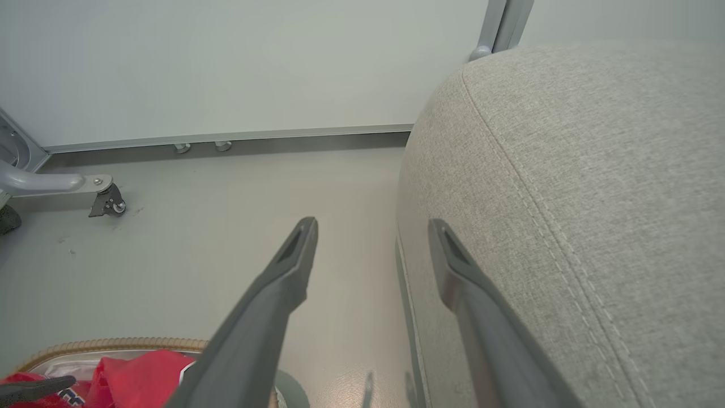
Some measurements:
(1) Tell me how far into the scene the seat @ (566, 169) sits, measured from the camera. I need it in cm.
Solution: 15.4
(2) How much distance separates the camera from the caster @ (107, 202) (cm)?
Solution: 52.9
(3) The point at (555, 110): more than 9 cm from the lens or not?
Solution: Yes
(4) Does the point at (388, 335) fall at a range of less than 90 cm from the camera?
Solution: Yes
